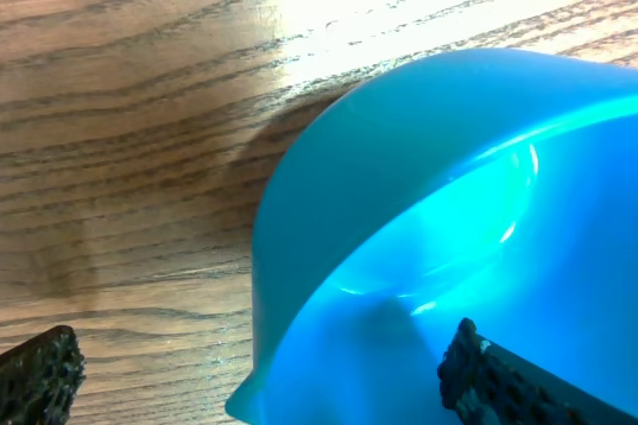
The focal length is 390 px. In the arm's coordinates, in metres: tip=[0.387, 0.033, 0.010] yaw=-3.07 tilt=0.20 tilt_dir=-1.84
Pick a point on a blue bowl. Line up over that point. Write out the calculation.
Blue bowl: at (454, 209)
Where the gripper would land: (263, 313)
Offset right in the image ≈ 0.054 m
Offset up in the image ≈ 0.030 m
Image right, in the arm's axes = (cos(yaw), sin(yaw)) = (cos(-3.07), sin(-3.07)) = (-0.997, -0.072)
Image up, in the arm's axes = (-sin(yaw), cos(yaw)) = (0.072, -0.997)
Move = offset right × image right + offset up × image up = 0.054 × (-0.997, -0.072) + 0.030 × (0.072, -0.997) = (-0.052, -0.034) m
Target = tip + move = (0.387, 0.033) + (-0.052, -0.034) = (0.335, -0.001) m
Distance to move = √((-0.052)² + (-0.034)²) = 0.062 m
Lined up before moving (within 0.02 m)? 0.062 ≥ 0.02, so no
